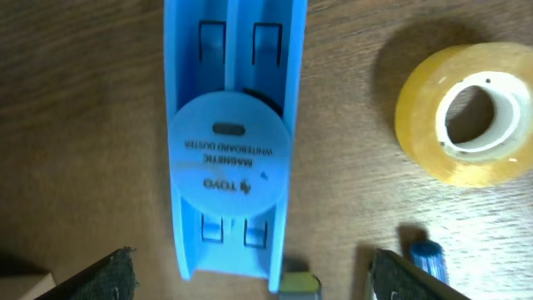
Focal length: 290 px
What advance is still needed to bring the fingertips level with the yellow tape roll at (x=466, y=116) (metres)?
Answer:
About 0.052 meters
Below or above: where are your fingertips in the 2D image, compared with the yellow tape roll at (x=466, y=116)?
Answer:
Below
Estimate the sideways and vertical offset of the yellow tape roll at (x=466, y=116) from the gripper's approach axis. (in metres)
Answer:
Right by 0.094 meters, up by 0.035 meters
